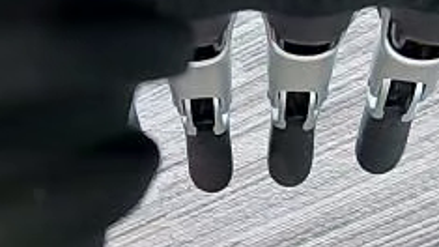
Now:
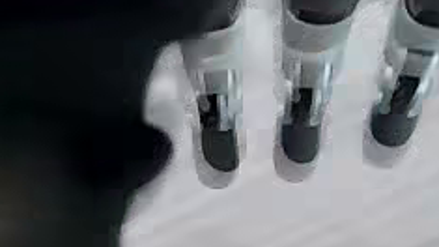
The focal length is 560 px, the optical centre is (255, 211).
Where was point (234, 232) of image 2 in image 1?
out of view
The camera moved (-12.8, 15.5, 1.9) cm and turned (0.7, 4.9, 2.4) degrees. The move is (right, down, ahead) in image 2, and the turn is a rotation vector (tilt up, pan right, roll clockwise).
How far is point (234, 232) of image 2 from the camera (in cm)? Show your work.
Same point in image 1: out of view, so can't triangulate
Estimated depth: about 59.5 cm
